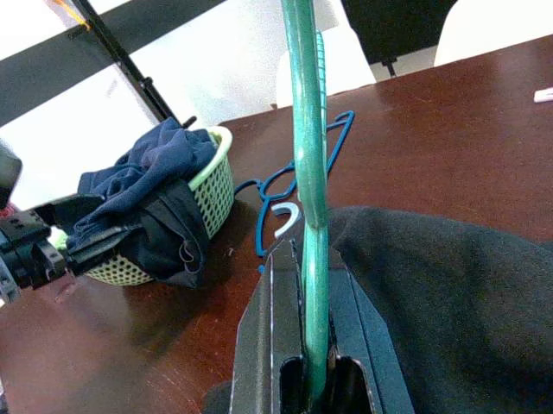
(1) What's the as-the-crow-flies distance from the spot at pixel (420, 101) to the pale green basket seen at (215, 186)?
Solution: 254 millimetres.
(2) Please verify whether the lens is less than 600 millimetres from the pale green basket seen at (215, 186).
Solution: Yep.
(3) Given 70 millimetres, is the spot at pixel (444, 383) nearer the camera than that?
Solution: Nope.
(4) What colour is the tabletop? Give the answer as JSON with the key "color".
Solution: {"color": "dark brown"}
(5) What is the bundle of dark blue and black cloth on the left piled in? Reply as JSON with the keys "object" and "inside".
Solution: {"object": "dark cloth bundle", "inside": "basket"}
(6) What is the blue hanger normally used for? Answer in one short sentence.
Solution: It is used for hanging up clothes.
(7) between the spot at pixel (527, 152) and the spot at pixel (117, 255) which is further from camera
Solution: The spot at pixel (117, 255).
